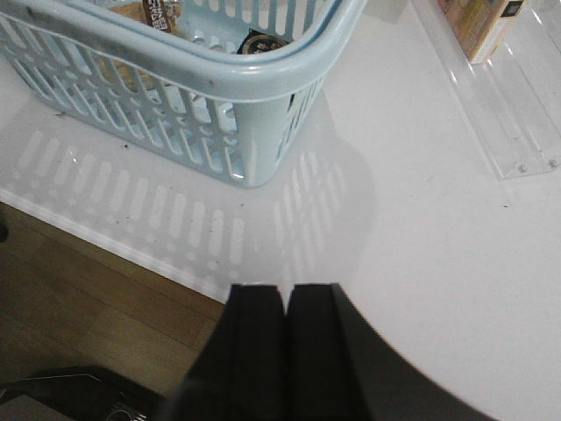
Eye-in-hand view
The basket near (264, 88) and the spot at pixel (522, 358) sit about 29.4 cm from each other.
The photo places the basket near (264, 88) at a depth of 21.9 cm.
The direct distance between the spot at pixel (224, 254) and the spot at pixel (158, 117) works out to 12.6 cm.
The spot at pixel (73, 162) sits 40.3 cm from the camera.
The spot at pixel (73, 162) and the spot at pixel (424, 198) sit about 32.7 cm from each other.
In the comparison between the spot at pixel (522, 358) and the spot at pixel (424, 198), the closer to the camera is the spot at pixel (522, 358).
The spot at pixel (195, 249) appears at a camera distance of 37.0 cm.
